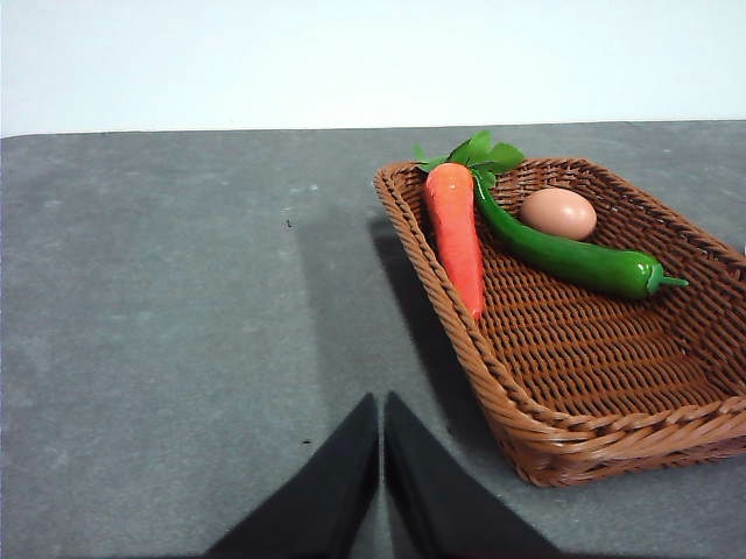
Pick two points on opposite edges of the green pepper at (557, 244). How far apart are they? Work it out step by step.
True span ≈ 14.1 cm
Opposite edges: (479, 207), (655, 290)
Span in pixels = √((655 - 479)² + (290 - 207)²) = 195 px
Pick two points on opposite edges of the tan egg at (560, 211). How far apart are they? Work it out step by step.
True span ≈ 5.7 cm
Opposite edges: (523, 202), (596, 220)
Span in pixels = √((596 - 523)² + (220 - 202)²) = 75 px
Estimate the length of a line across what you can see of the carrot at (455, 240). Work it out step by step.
True span ≈ 2.8 cm
Opposite edges: (436, 243), (476, 238)
Span in pixels = √((476 - 436)² + (243 - 238)²) = 40 px
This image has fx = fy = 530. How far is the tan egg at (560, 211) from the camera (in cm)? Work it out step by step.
Depth = focal length × true span / span in pixels = 530 × 5.7 / 75 = 40.3 cm
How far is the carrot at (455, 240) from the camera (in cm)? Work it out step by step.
Depth = focal length × true span / span in pixels = 530 × 2.8 / 40 = 37.1 cm
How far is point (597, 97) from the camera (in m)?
0.778
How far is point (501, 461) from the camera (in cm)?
26.2
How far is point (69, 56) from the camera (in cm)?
61.2
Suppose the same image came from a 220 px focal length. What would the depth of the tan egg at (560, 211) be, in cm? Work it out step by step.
Depth = focal length × true span / span in pixels = 220 × 5.7 / 75 = 16.7 cm
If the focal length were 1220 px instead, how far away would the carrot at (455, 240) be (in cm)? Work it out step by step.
Depth = focal length × true span / span in pixels = 1220 × 2.8 / 40 = 85.4 cm
